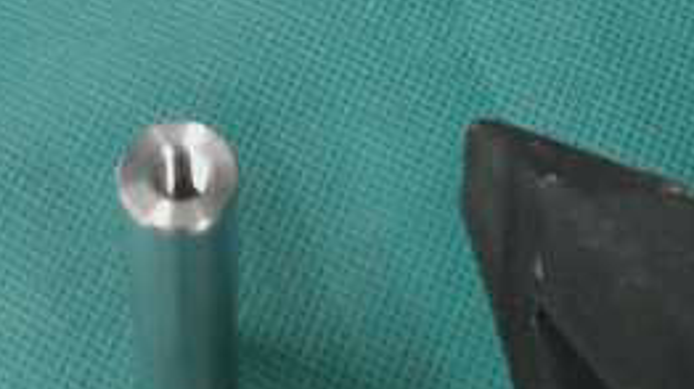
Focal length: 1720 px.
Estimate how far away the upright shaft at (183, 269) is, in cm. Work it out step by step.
Physical span ≈ 1.0 cm
Endpoints: (133, 269), (237, 269)
Apparent span = 237 - 133 = 104 px
Depth = focal length · physical span / apparent span = 1720 · 1.0 / 104 = 16.5 cm
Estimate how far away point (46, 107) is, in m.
0.222
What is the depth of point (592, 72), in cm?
22.2
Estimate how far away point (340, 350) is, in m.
0.203
